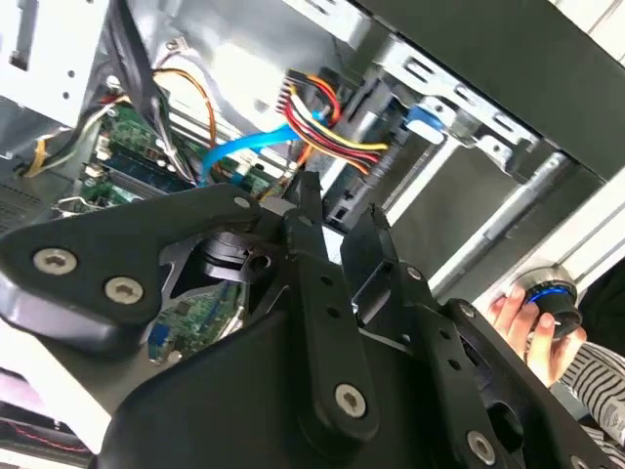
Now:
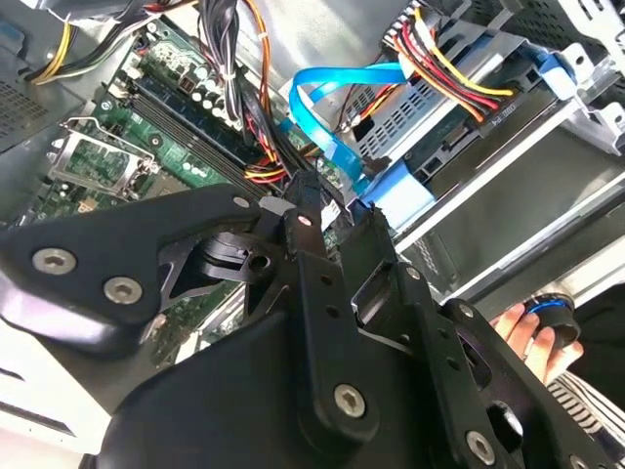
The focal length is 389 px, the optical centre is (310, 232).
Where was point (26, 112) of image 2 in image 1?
[22, 204]
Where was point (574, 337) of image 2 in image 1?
[578, 323]
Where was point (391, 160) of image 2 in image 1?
hidden
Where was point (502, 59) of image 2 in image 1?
[375, 115]
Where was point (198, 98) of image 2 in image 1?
[163, 164]
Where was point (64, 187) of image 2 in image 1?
hidden
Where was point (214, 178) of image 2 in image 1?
hidden
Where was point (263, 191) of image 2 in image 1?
hidden
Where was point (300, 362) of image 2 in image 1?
on the gripper
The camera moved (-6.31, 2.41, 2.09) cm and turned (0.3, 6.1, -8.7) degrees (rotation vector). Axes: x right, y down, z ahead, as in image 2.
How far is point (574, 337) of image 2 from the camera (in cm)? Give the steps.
Match in image 1: (578, 323)
Lens distortion: small
Corrected for the turn = (578, 323) rotated by (-0.3, -6.1, 8.7) degrees = (506, 354)
Parallax in x = 506 - 574 = -68 px
Pixels from centre = 506 - 310 = 196 px
Depth = (focal length × move right - pixels from centre × move ahead) / parallax = (389 × (-6.31) - 196 × 2.09) / (-68) = (-2454.59 - 409.64) / (-68) = -2864.23 / (-68) = 42.1 cm
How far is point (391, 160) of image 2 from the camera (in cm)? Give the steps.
Match in image 1: hidden, so can't triangulate
Depth ≈ 18.6 cm
